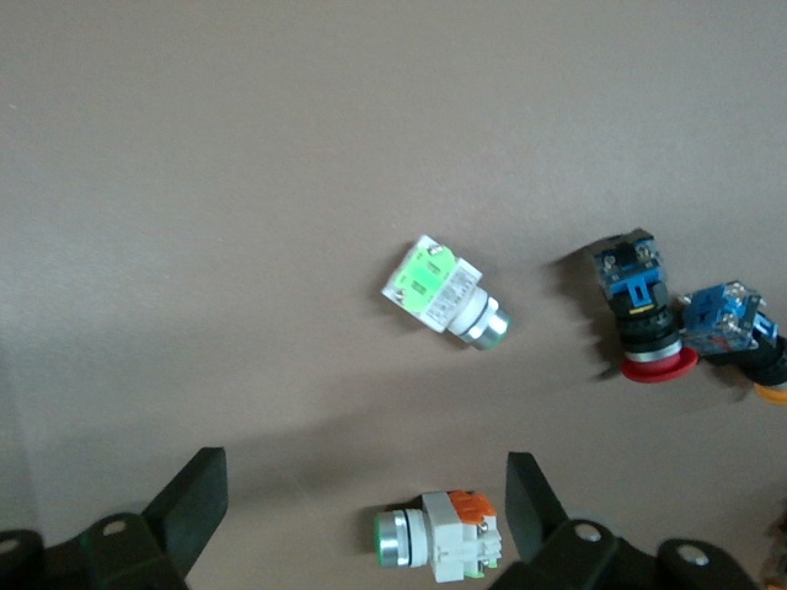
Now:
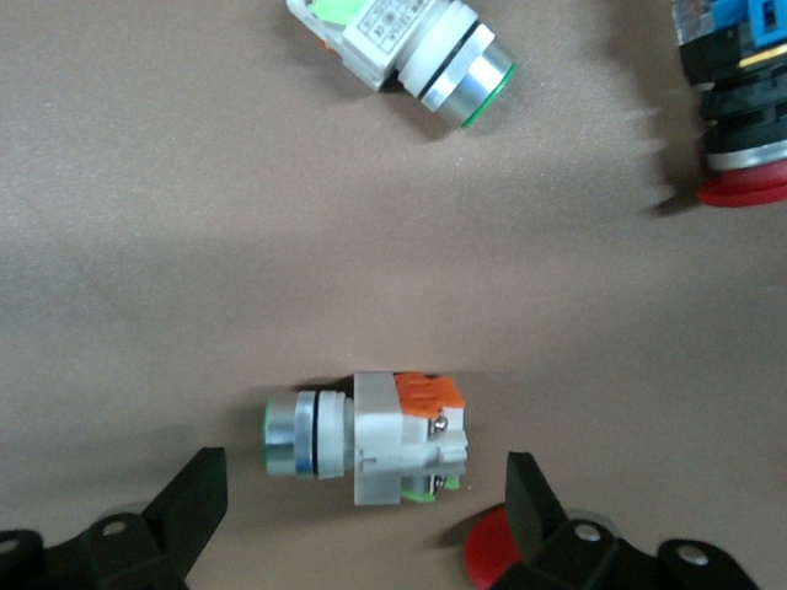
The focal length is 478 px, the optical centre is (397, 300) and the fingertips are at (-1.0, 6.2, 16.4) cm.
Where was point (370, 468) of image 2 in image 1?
[444, 559]
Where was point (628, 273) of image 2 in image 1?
[586, 416]
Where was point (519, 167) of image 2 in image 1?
[515, 359]
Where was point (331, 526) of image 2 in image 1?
out of view
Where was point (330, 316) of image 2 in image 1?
[405, 459]
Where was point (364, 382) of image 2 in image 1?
[431, 501]
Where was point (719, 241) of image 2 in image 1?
[638, 399]
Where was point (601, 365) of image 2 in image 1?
[577, 476]
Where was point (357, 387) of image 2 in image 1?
[427, 505]
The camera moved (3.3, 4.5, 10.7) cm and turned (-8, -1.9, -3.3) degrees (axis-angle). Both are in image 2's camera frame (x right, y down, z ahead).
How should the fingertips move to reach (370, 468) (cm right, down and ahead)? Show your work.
Same point in image 1: (444, 559)
Lens distortion: small
Without the rotation = (444, 559) rotated by (8, 1.9, 3.3) degrees = (444, 481)
Shift in x = 444 - 370 = 74 px
Pixels from centre = 444 - 397 = 47 px
Depth = (focal length × move right - pixels from centre × move ahead) / shift = (478 × 3.3 - 47 × 10.7) / 74 = (1577.4 - 502.9) / 74 = 1074.5 / 74 = 14.5 cm
Right of the camera = (x - centre x) × depth / focal length = (370 - 397) × 14.5 / 478 = -0.8 cm
Down from the camera = (y - centre y) × depth / focal length = (468 - 300) × 14.5 / 478 = 5.1 cm
Offset = (right, down, depth) - fingertips = (-0.8, 5.1, 14.5) - (-1.0, 6.2, 16.4) = (0.2, -1.1, -1.9) cm
Would the fingertips close on that exact spot? maybe
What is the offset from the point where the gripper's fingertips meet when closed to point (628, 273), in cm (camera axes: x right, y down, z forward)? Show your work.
Same point in image 1: (586, 416)
Lens distortion: small
Without the rotation = (586, 416) rotated by (8, 1.9, 3.3) degrees = (594, 359)
Shift in y = 359 - 273 = 86 px
Pixels from centre = 359 - 300 = 59 px
Depth = (focal length × move down - pixels from centre × move ahead) / shift = (478 × 4.5 - 59 × 10.7) / 86 = (2151 - 631.3) / 86 = 1519.7 / 86 = 17.7 cm
Right of the camera = (x - centre x) × depth / focal length = (628 - 397) × 17.7 / 478 = 8.6 cm
Down from the camera = (y - centre y) × depth / focal length = (273 - 300) × 17.7 / 478 = -1.0 cm
Offset = (right, down, depth) - fingertips = (8.6, -1.0, 17.7) - (-1.0, 6.2, 16.4) = (9.6, -7.2, 1.3) cm
Would the fingertips close on that exact spot? no
